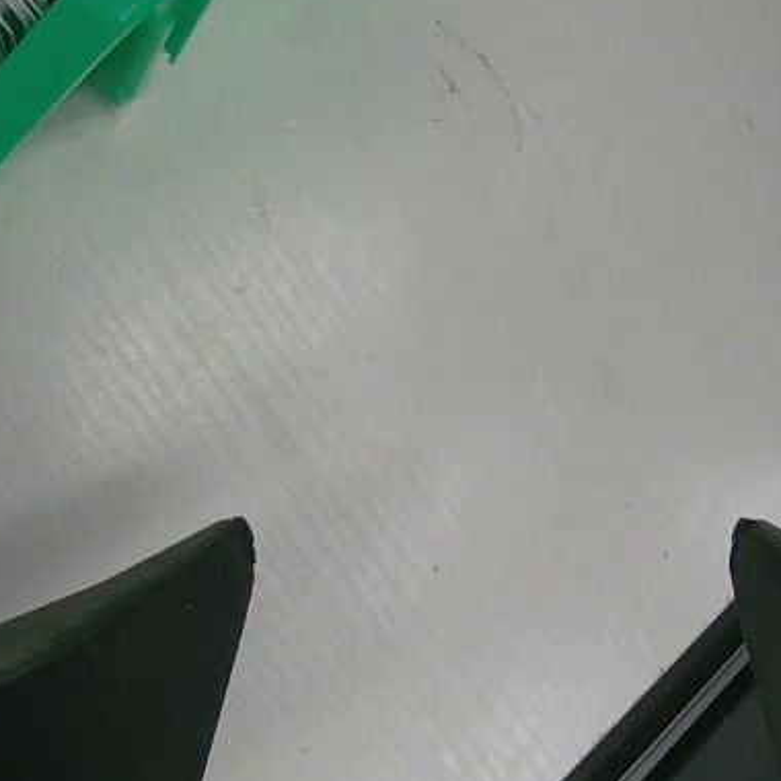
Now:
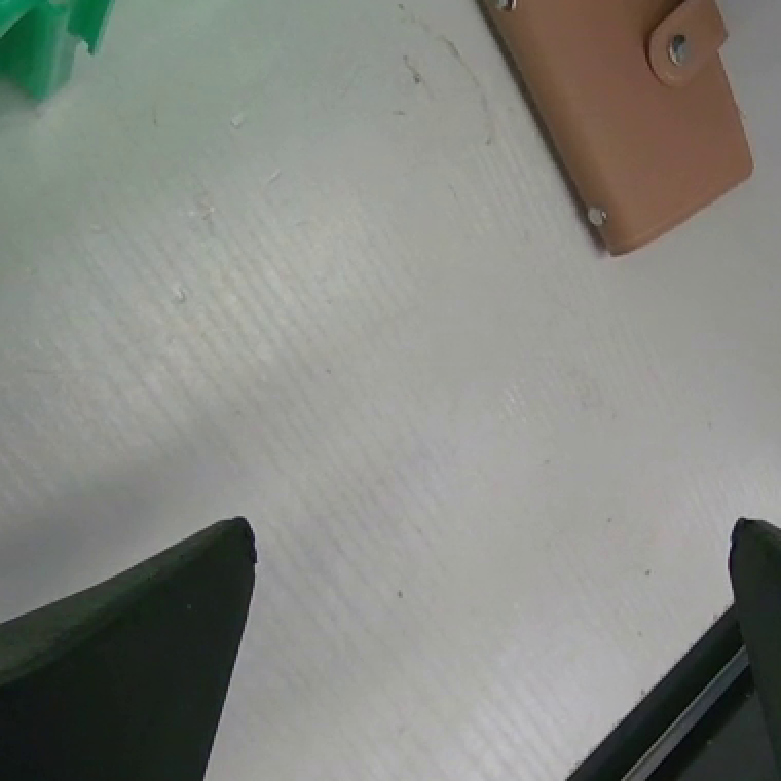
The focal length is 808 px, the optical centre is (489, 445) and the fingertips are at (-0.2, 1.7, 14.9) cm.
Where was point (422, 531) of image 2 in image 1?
[456, 510]
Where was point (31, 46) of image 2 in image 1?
[129, 55]
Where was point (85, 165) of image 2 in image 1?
[157, 165]
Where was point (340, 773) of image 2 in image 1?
[378, 738]
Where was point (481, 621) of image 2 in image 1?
[511, 597]
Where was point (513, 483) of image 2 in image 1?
[540, 467]
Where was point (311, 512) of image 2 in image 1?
[356, 490]
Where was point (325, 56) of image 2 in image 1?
[370, 68]
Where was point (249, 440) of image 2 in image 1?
[299, 421]
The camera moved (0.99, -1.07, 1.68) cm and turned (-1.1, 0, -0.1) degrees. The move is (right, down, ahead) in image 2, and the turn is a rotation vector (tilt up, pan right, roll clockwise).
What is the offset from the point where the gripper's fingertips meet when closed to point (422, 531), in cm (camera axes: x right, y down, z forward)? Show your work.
Same point in image 1: (456, 510)
Lens distortion: small
Without the rotation = (456, 510) rotated by (1.1, 0, 0.1) degrees = (456, 494)
Shift in y = 494 - 531 = -37 px
Pixels from centre = 494 - 445 = 49 px
Depth = (focal length × move down - pixels from centre × move ahead) / shift = (808 × (-1.07) - 49 × 1.68) / (-37) = (-864.56 - 82.32) / (-37) = -946.88 / (-37) = 25.6 cm
Right of the camera = (x - centre x) × depth / focal length = (422 - 489) × 25.6 / 808 = -2.1 cm
Down from the camera = (y - centre y) × depth / focal length = (531 - 445) × 25.6 / 808 = 2.7 cm
From the fingertips = (right, down, depth) - fingertips = (-2.1, 2.7, 25.6) - (-0.2, 1.7, 14.9) = (-1.9, 1.0, 10.7) cm
Is that point where the fingertips would close? no
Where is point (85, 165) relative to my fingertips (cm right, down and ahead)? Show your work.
Same point in image 1: (157, 165)
Lens distortion: small
Without the rotation = (157, 165) rotated by (1.1, 0, 0.1) degrees = (155, 147)
Shift in x = 155 - 85 = 70 px
Pixels from centre = 155 - 489 = -334 px
Depth = (focal length × move right - pixels from centre × move ahead) / shift = (808 × 0.99 - (-334) × 1.68) / 70 = (799.92 - (-561.12)) / 70 = 1361.04 / 70 = 19.4 cm
Right of the camera = (x - centre x) × depth / focal length = (85 - 489) × 19.4 / 808 = -9.7 cm
Down from the camera = (y - centre y) × depth / focal length = (165 - 445) × 19.4 / 808 = -6.7 cm
From the fingertips = (right, down, depth) - fingertips = (-9.7, -6.7, 19.4) - (-0.2, 1.7, 14.9) = (-9.5, -8.4, 4.5) cm
Is that point where the fingertips would close? no
